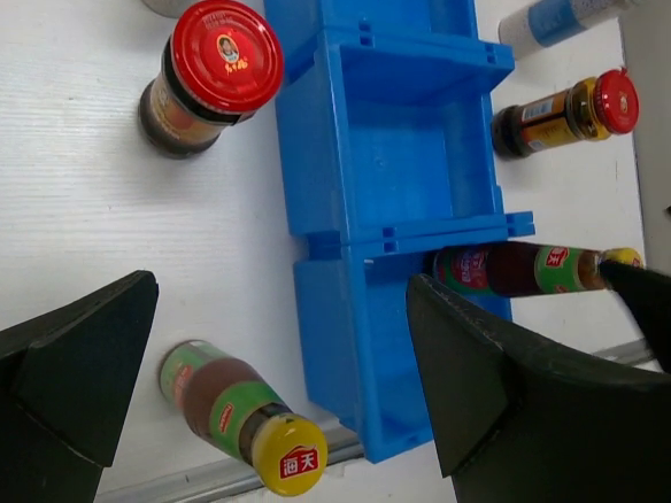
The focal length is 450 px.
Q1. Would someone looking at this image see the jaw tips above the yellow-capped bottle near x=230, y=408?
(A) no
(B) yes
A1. B

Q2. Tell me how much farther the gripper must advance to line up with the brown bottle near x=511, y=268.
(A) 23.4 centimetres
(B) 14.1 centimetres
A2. B

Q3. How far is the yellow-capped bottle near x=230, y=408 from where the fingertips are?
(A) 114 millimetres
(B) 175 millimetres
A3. A

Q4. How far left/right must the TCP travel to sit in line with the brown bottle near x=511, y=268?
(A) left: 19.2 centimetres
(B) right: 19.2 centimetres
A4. B

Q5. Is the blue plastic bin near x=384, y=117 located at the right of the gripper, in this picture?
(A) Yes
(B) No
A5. A

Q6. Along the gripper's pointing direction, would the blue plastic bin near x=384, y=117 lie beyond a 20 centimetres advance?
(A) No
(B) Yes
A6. B

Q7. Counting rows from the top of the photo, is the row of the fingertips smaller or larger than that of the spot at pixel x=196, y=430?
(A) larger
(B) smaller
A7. B

